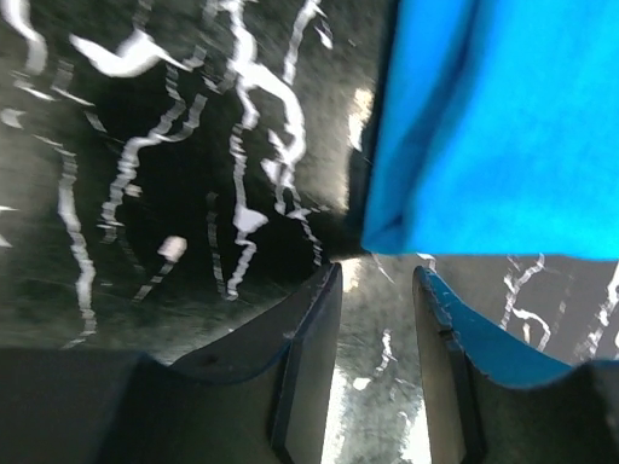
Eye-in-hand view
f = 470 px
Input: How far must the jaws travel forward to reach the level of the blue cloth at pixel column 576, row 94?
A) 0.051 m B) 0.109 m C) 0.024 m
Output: A) 0.051 m
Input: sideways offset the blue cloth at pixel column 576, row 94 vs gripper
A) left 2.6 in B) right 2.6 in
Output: B) right 2.6 in
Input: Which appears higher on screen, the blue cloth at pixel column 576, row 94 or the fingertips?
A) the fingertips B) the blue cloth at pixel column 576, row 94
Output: B) the blue cloth at pixel column 576, row 94
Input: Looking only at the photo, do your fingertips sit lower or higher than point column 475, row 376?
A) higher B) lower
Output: A) higher
